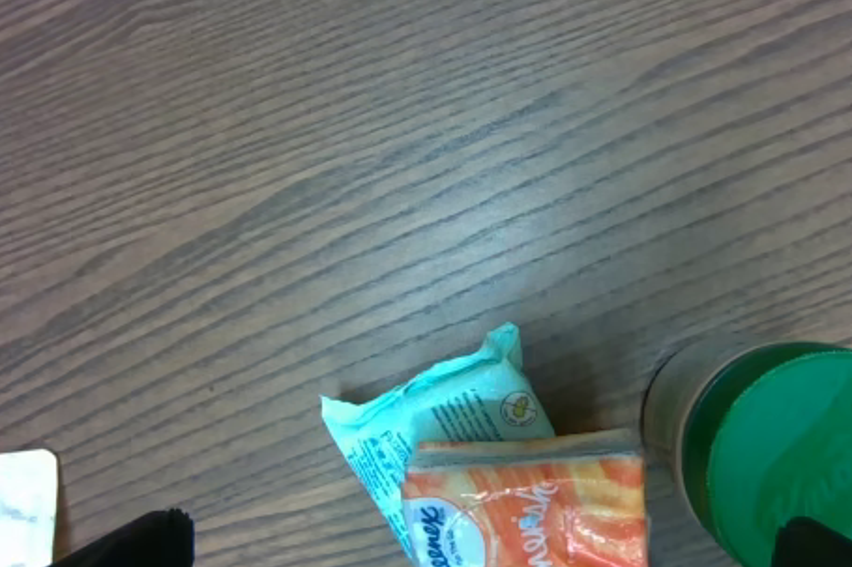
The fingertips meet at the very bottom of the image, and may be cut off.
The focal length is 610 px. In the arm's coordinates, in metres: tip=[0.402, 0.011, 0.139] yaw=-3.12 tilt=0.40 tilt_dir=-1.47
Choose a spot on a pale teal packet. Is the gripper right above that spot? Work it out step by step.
Pale teal packet: pixel (467, 401)
Spot straight below the gripper: (498, 416)
Error right in the image ~ -0.010 m
Error up in the image ~ 0.005 m
Image right, in the arm's axes = (cos(yaw), sin(yaw)) = (cos(-3.12), sin(-3.12)) = (-1.000, -0.022)
Image up, in the arm's axes = (-sin(yaw), cos(yaw)) = (0.022, -1.000)
Move = error right * image right + error up * image up = -0.010 * (-1.000, -0.022) + 0.005 * (0.022, -1.000) = (0.010, -0.005) m
Target = tip + move = (0.402, 0.011) + (0.010, -0.005) = (0.412, 0.006) m
Distance to move = sqrt(0.010**2 + (-0.005)**2) = 0.011 m
Lined up (within 0.02 m)? 0.011 < 0.02, so yes
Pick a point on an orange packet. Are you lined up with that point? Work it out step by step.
Orange packet: pixel (521, 506)
Spot straight below the gripper: (498, 416)
Error right in the image ~ 0.008 m
Error up in the image ~ -0.024 m
Image right, in the arm's axes = (cos(yaw), sin(yaw)) = (cos(-3.12), sin(-3.12)) = (-1.000, -0.022)
Image up, in the arm's axes = (-sin(yaw), cos(yaw)) = (0.022, -1.000)
Move = error right * image right + error up * image up = 0.008 * (-1.000, -0.022) + (-0.024) * (0.022, -1.000) = (-0.009, 0.024) m
Target = tip + move = (0.402, 0.011) + (-0.009, 0.024) = (0.393, 0.035) m
Distance to move = sqrt((-0.009)**2 + 0.024**2) = 0.026 m
Lined up (within 0.02 m)? 0.026 >= 0.02, so no
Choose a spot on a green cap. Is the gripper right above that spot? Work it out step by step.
Green cap: pixel (837, 446)
Spot straight below the gripper: (498, 416)
Error right in the image ~ 0.087 m
Error up in the image ~ 0.003 m
Image right, in the arm's axes = (cos(yaw), sin(yaw)) = (cos(-3.12), sin(-3.12)) = (-1.000, -0.022)
Image up, in the arm's axes = (-sin(yaw), cos(yaw)) = (0.022, -1.000)
Move = error right * image right + error up * image up = 0.087 * (-1.000, -0.022) + 0.003 * (0.022, -1.000) = (-0.087, -0.005) m
Target = tip + move = (0.402, 0.011) + (-0.087, -0.005) = (0.315, 0.006) m
Distance to move = sqrt((-0.087)**2 + (-0.005)**2) = 0.087 m
Lined up (within 0.02 m)? 0.087 >= 0.02, so no
